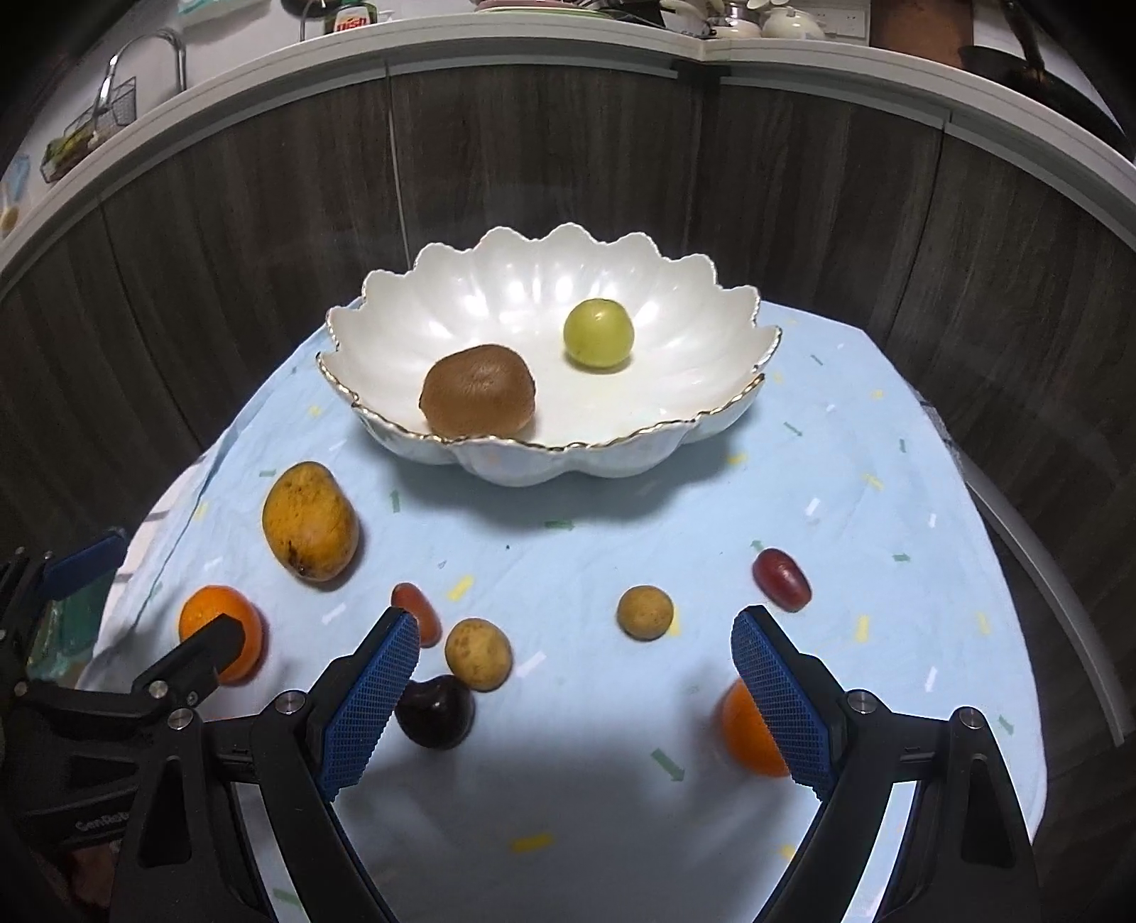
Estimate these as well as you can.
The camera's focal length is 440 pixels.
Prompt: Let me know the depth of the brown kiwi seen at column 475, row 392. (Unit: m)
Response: About 0.209 m from the camera.

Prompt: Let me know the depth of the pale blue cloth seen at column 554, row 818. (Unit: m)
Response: About 0.123 m from the camera.

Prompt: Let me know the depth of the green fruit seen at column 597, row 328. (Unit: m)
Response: About 0.268 m from the camera.

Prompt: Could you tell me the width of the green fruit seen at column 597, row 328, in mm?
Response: The green fruit seen at column 597, row 328: about 47 mm.

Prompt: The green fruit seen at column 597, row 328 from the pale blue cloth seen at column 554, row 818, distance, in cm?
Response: Close to 26.4 cm.

